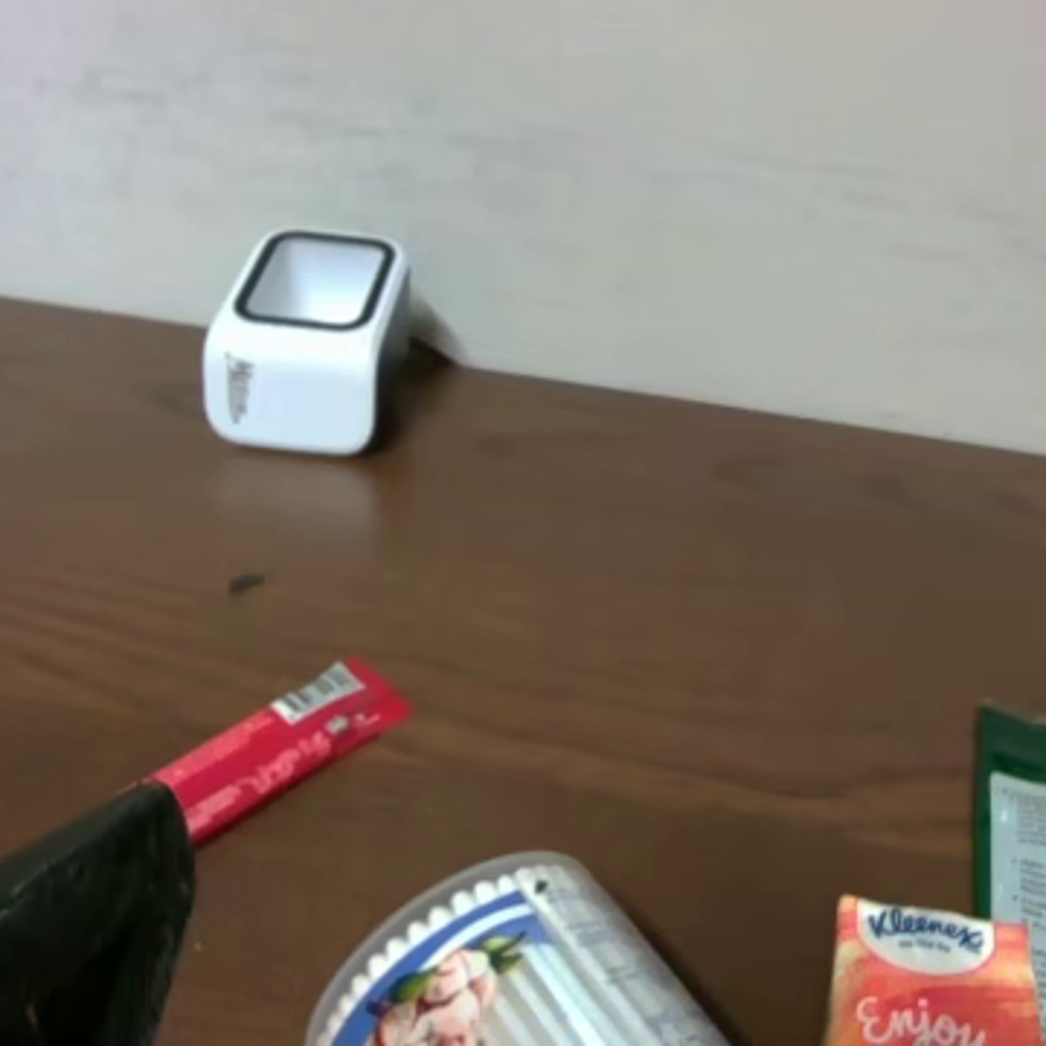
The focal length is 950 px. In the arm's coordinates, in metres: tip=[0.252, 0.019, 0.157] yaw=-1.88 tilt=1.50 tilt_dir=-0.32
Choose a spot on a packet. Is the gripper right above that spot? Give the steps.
Packet: at (934, 974)
Where the gripper would land: below the picture
Gap right in the picture ≈ 0.084 m
Gap up in the picture ≈ 0.087 m
Picture right, in the arm's axes = (cos(yaw), sin(yaw)) = (cos(-1.88), sin(-1.88)) = (-0.304, -0.953)
Picture up, in the arm's axes = (-sin(yaw), cos(yaw)) = (0.953, -0.304)
Move = gap right × picture right + gap up × picture up = 0.084 × (-0.304, -0.953) + 0.087 × (0.953, -0.304) = (0.057, -0.106) m
New position = tip + move = (0.252, 0.019) + (0.057, -0.106) = (0.309, -0.087) m
Length of the move = √(0.057² + (-0.106)²) = 0.120 m
Lined up (within 0.02 m)? 0.120 ≥ 0.02, so no
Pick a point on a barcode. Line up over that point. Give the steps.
Barcode: at (332, 684)
Where the gripper would land: below the picture
Gap right in the picture ≈ -0.102 m
Gap up in the picture ≈ 0.202 m
Picture right, in the arm's axes = (cos(yaw), sin(yaw)) = (cos(-1.88), sin(-1.88)) = (-0.304, -0.953)
Picture up, in the arm's axes = (-sin(yaw), cos(yaw)) = (0.953, -0.304)
Move = gap right × picture right + gap up × picture up = -0.102 × (-0.304, -0.953) + 0.202 × (0.953, -0.304) = (0.224, 0.036) m
New position = tip + move = (0.252, 0.019) + (0.224, 0.036) = (0.476, 0.055) m
Length of the move = √(0.224² + 0.036²) = 0.227 m
Already lined up (within 0.02 m)? 0.227 ≥ 0.02, so no
